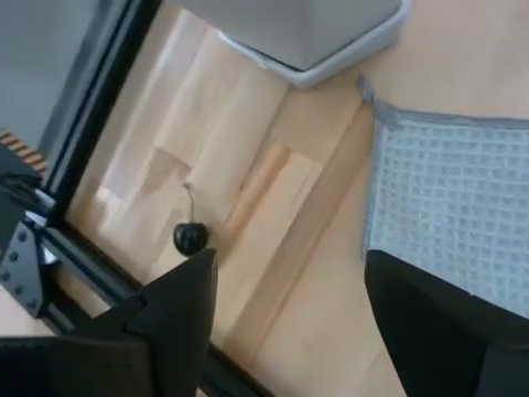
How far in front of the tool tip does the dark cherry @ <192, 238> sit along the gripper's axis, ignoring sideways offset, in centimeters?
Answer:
14.2
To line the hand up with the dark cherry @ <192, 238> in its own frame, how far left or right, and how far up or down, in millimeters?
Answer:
left: 61, down: 60
